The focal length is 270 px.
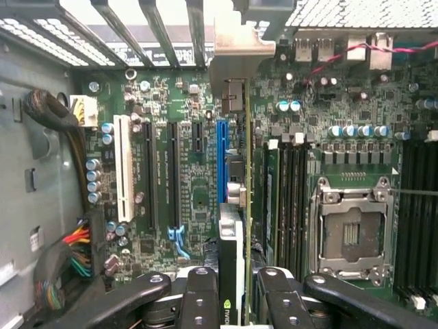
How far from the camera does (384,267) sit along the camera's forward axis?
0.245m

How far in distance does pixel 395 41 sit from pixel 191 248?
0.774 feet

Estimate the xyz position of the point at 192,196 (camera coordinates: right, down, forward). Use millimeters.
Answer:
(-22, 25, 234)

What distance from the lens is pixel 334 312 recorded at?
0.093m

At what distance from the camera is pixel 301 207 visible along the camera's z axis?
0.234 metres

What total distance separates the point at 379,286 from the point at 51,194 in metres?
0.291

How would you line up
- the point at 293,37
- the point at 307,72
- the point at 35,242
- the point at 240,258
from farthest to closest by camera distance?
the point at 307,72
the point at 293,37
the point at 35,242
the point at 240,258

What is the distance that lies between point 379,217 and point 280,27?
191mm

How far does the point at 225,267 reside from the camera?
0.121 meters

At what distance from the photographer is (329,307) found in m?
0.093

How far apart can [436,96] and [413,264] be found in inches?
6.00

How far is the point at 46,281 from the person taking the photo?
0.166 meters

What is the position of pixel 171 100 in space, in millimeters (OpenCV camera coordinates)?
(-39, -57, 225)

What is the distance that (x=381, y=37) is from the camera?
0.196 m

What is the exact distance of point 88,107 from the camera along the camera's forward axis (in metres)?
0.207

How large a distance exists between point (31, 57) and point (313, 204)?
23.5 cm

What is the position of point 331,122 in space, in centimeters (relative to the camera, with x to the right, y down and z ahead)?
(9.7, -4.0, 23.1)

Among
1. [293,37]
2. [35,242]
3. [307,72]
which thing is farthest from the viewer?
[307,72]

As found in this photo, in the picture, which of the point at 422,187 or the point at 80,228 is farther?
the point at 422,187

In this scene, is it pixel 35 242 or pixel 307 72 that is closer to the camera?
pixel 35 242

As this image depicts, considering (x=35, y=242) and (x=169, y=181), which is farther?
(x=169, y=181)

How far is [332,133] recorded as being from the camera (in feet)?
0.733

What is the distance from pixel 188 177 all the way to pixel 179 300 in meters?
0.144
